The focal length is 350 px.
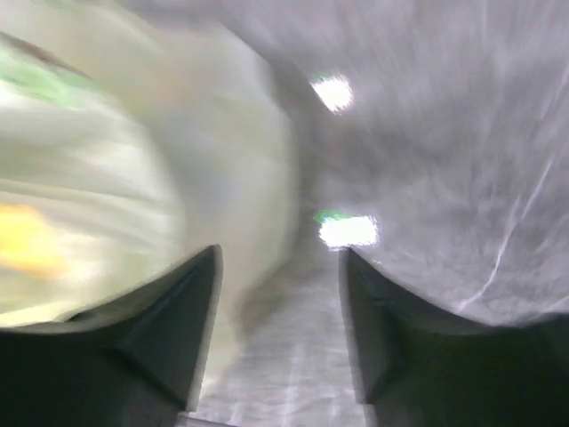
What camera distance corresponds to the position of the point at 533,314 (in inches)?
7.45

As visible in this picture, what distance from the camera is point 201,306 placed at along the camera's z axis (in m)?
0.119

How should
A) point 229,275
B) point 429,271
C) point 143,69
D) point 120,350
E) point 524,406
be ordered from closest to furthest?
1. point 524,406
2. point 120,350
3. point 429,271
4. point 143,69
5. point 229,275

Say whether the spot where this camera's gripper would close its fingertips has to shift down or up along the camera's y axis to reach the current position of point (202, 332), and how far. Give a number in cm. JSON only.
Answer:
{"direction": "down", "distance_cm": 2.4}

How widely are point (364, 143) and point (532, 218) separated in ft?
0.316

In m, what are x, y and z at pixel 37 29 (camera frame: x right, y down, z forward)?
(-0.178, -0.128, 0.242)

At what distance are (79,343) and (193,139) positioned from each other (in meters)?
0.193

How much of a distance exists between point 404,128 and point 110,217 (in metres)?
0.208

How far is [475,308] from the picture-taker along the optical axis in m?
0.201

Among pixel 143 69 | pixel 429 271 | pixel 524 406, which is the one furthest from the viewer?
pixel 143 69

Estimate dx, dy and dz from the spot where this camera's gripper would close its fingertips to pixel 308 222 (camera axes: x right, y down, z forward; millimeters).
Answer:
(16, -11, 82)

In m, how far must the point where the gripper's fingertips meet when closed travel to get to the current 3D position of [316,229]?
0.084

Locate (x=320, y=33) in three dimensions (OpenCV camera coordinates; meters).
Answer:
(0.016, -0.103, 0.199)

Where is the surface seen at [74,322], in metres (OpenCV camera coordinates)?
(-0.044, 0.022, 0.070)

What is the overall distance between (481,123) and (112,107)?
231mm

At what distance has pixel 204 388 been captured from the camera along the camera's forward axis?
1.026 ft

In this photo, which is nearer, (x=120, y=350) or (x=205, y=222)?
(x=120, y=350)

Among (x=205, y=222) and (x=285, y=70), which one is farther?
(x=205, y=222)

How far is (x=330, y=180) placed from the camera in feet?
0.716

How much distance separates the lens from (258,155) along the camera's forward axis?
22.3cm

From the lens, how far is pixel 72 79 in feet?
0.786

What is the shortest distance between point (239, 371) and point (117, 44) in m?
0.263

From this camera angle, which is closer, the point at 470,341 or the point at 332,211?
the point at 470,341

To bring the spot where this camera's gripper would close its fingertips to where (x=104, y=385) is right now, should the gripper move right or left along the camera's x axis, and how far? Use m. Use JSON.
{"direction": "left", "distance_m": 0.028}

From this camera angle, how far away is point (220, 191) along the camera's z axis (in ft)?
0.770

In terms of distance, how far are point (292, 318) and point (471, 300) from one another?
120 mm

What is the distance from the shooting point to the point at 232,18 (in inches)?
8.60
